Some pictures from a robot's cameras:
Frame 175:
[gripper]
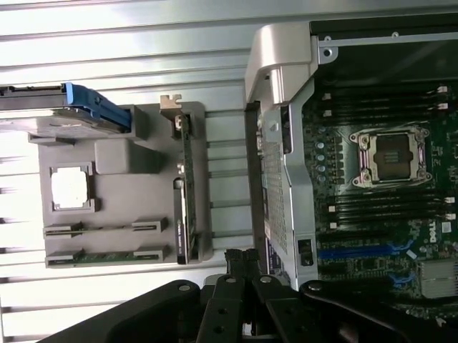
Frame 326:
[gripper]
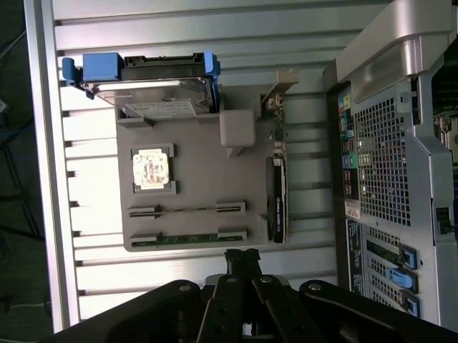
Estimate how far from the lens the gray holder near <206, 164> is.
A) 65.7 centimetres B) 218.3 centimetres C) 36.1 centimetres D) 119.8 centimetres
C
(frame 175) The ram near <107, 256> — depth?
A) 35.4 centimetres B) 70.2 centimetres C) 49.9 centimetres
A
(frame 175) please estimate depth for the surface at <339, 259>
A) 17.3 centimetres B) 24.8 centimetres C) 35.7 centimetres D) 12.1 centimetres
C
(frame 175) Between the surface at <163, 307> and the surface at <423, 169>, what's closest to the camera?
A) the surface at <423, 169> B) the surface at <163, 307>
B
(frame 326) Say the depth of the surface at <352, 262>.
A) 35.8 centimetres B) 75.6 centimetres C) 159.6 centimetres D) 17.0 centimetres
A
